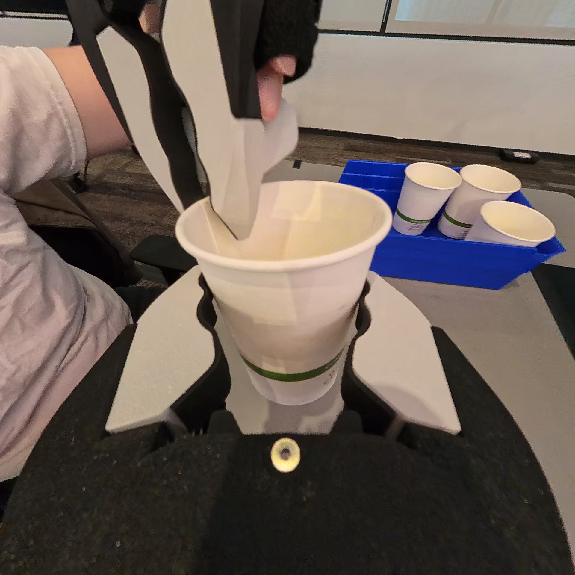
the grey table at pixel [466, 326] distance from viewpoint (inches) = 14
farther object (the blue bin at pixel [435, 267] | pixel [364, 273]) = blue bin at pixel [435, 267]
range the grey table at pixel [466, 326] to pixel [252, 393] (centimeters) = 33
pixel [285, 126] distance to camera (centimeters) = 12
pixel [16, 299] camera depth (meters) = 0.28
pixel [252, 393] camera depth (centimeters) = 30
